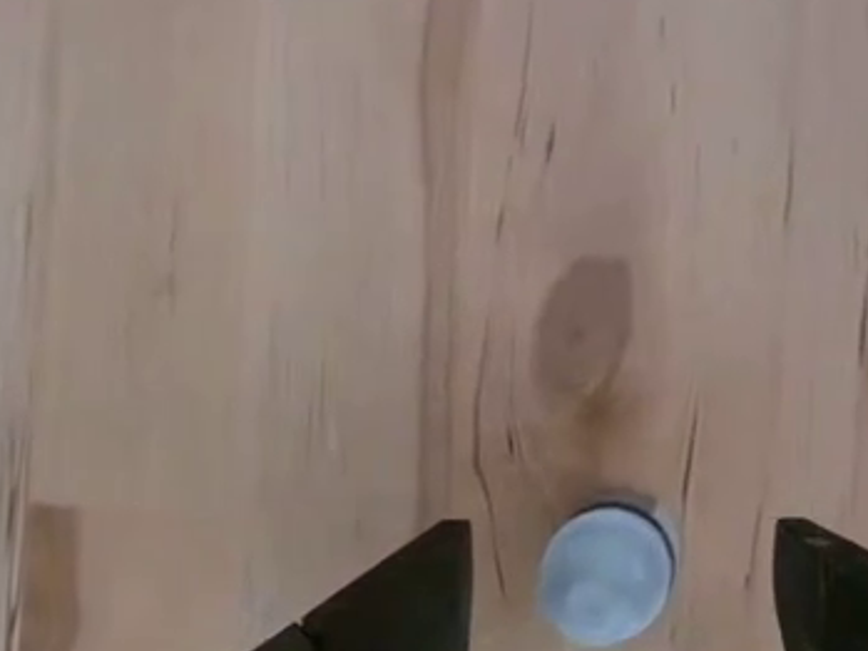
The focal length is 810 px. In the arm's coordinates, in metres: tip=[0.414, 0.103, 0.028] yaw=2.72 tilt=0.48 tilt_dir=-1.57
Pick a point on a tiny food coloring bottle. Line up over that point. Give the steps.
Tiny food coloring bottle: at (610, 572)
Where the gripper would land: (634, 548)
Gap right in the picture ≈ -0.003 m
Gap up in the picture ≈ -0.003 m
Picture right, in the arm's axes = (cos(yaw), sin(yaw)) = (cos(2.72), sin(2.72)) = (-0.912, 0.409)
Picture up, in the arm's axes = (-sin(yaw), cos(yaw)) = (-0.409, -0.912)
Move = gap right · picture right + gap up · picture up = -0.003 · (-0.912, 0.409) + (-0.003) · (-0.409, -0.912) = (0.004, 0.002) m
Goal = tip + move = (0.414, 0.103) + (0.004, 0.002) = (0.418, 0.105) m
Length of the move = √(0.004² + 0.002²) = 0.004 m
Lined up already (within 0.02 m)? 0.004 < 0.02, so yes
